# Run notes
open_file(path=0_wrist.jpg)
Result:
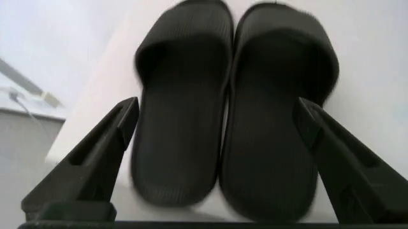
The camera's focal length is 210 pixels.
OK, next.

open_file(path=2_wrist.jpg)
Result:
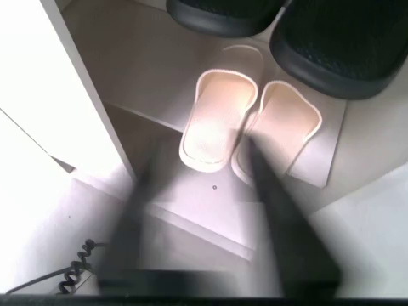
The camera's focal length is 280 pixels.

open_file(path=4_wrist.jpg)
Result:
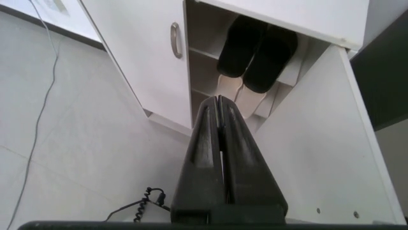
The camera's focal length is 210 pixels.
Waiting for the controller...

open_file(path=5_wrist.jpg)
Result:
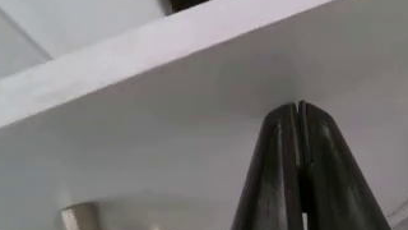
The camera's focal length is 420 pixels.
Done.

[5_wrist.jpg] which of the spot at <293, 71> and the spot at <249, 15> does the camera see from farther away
the spot at <293, 71>
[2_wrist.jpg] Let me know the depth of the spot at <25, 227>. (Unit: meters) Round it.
0.68m
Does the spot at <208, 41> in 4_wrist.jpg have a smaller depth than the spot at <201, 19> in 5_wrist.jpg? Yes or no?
no
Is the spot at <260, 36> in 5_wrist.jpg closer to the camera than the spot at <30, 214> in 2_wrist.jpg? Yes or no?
yes
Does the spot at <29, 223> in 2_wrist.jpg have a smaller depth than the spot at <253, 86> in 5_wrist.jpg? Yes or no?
no
